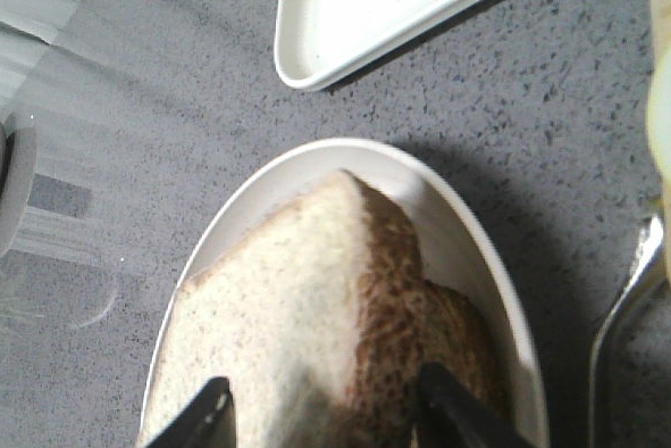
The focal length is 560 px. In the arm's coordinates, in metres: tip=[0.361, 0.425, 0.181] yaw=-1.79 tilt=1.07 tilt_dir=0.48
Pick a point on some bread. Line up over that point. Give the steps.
Bread: at (277, 364)
Going straight down, the gripper lands at: (333, 413)
Error right in the picture: about -0.024 m
Error up in the picture: about 0.014 m
Picture right, in the arm's axes = (cos(yaw), sin(yaw)) = (cos(-1.79), sin(-1.79)) = (-0.217, -0.976)
Picture up, in the arm's axes = (-sin(yaw), cos(yaw)) = (0.976, -0.217)
Move = error right * picture right + error up * picture up = -0.024 * (-0.217, -0.976) + 0.014 * (0.976, -0.217) = (0.019, 0.020) m
Target = tip + move = (0.361, 0.425) + (0.019, 0.020) = (0.380, 0.445) m
Length of the move = sqrt(0.019^2 + 0.020^2) = 0.028 m
Lined up before the move (within 0.02 m)? 0.028 >= 0.02, so no
